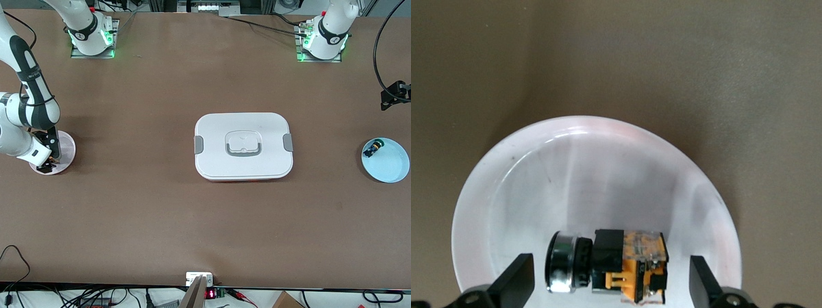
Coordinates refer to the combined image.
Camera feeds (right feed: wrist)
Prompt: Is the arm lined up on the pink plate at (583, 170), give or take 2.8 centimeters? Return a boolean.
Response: False

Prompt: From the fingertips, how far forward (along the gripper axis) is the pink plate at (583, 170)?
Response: Projected onto the approach axis, the distance from the fingertips to the pink plate at (583, 170) comes to 1.3 centimeters.

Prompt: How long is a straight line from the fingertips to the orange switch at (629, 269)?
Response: The distance from the fingertips to the orange switch at (629, 269) is 2.5 centimeters.

